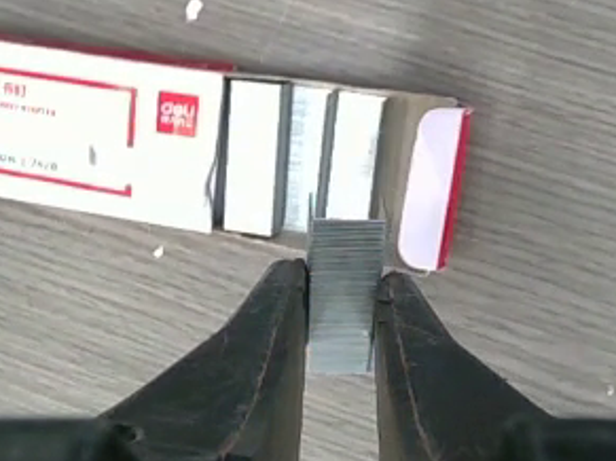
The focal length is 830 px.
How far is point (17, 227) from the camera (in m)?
0.220
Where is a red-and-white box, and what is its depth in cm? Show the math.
Position in the image: (100, 132)
Edge pixels: (191, 229), (216, 64)
Size in the image = sqrt((216 - 191)^2 + (229 - 64)^2) = 167 px
Physical size: about 3.9 cm
Distance from the camera = focal length * physical size / size in the image = 830 * 3.9 / 167 = 19.4 cm
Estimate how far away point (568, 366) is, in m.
0.198
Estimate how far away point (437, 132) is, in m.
0.179
